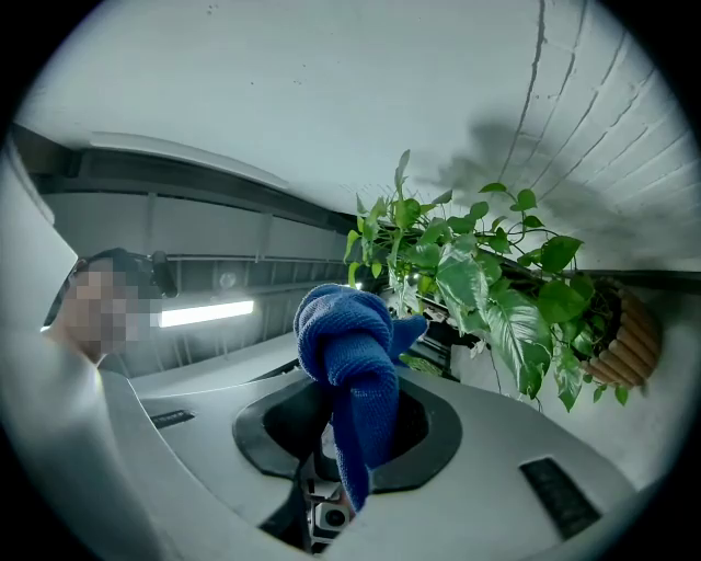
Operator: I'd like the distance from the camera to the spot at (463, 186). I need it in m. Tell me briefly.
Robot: 0.620 m, roughly.
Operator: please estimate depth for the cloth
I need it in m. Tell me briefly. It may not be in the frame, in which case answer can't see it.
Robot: 0.063 m or so.
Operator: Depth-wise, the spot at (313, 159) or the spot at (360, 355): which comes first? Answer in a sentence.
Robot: The closer one is the spot at (360, 355).
